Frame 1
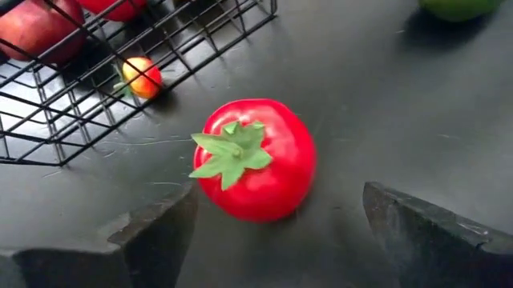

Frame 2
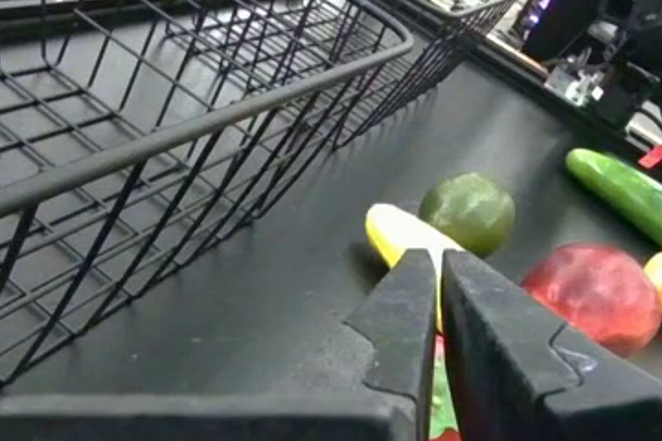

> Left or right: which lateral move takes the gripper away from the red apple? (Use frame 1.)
right
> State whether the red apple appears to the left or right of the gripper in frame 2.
right
